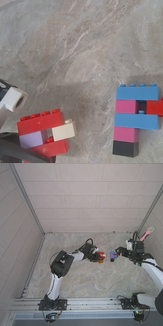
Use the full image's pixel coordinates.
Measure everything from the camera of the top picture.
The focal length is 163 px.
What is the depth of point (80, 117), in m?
0.317
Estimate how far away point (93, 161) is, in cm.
28.6
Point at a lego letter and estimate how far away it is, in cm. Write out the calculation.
Position in the image: (136, 120)
Edge pixels: (115, 119), (158, 123)
Size in pixels = √((158 - 115)² + (123 - 119)²) = 43 px
Actual size ≈ 6.4 cm
Distance = focal length · actual size / size in pixels = 163 · 6.4 / 43 = 24.3 cm
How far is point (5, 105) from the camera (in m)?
0.223
